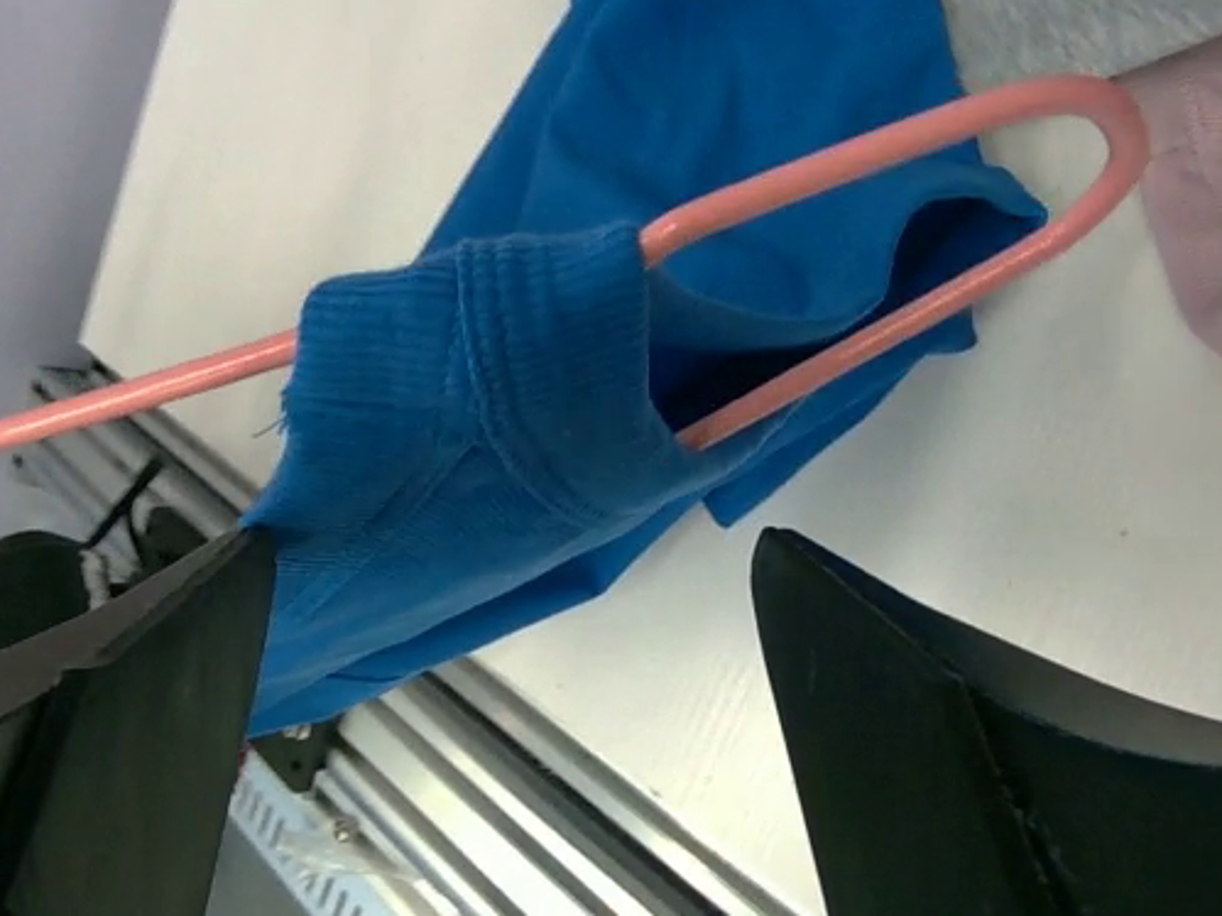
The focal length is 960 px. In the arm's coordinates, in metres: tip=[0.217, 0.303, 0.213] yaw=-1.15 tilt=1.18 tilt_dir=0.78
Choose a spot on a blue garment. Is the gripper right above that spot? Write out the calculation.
Blue garment: pixel (488, 395)
Going straight down, the gripper lands at: (564, 556)
Gap right in the image ≈ 0.013 m, ignoring height (the point only appears left of the landing spot because of the viewpoint)
Gap up in the image ≈ 0.020 m
Image right, in the arm's axes = (cos(yaw), sin(yaw)) = (cos(-1.15), sin(-1.15)) = (0.408, -0.913)
Image up, in the arm's axes = (-sin(yaw), cos(yaw)) = (0.913, 0.408)
Move = gap right × image right + gap up × image up = 0.013 × (0.408, -0.913) + 0.020 × (0.913, 0.408) = (0.024, -0.004) m
Goal = tip + move = (0.217, 0.303) + (0.024, -0.004) = (0.241, 0.299) m
Distance to move = √(0.024² + (-0.004)²) = 0.024 m
Lined up (within 0.02 m)? 0.024 ≥ 0.02, so no
